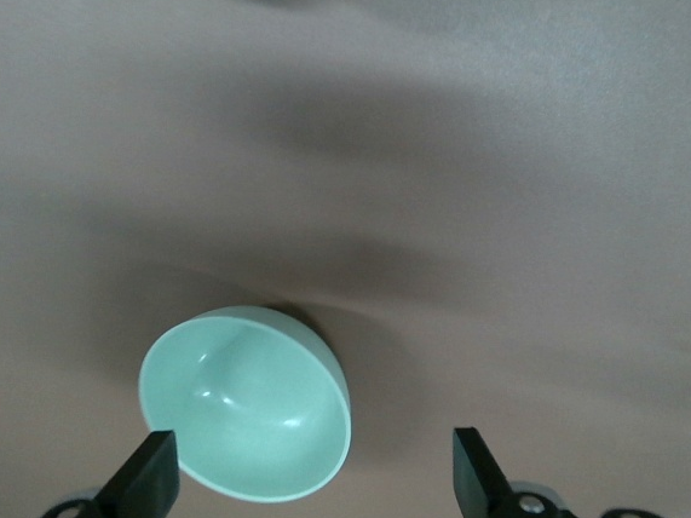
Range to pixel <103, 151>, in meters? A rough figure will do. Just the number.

0.30

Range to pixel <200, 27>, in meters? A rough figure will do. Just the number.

0.26

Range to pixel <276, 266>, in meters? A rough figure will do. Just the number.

0.31

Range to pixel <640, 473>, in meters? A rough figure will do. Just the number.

0.31

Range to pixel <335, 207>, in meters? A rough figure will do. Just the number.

0.28

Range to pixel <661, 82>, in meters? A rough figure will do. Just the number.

0.23

